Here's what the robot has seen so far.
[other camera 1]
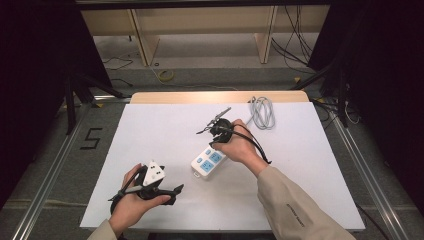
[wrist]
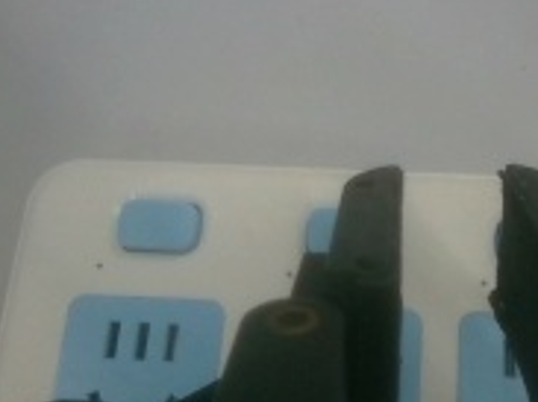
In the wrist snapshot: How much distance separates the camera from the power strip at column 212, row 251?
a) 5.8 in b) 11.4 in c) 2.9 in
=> a)
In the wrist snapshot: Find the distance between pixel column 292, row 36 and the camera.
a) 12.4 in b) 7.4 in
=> b)
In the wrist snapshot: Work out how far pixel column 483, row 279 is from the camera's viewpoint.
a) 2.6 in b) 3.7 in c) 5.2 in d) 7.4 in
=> c)
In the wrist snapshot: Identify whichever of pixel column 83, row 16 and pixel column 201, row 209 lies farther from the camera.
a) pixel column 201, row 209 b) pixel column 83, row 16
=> b)
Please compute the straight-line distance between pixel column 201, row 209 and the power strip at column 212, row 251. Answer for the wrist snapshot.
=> 0.4 in
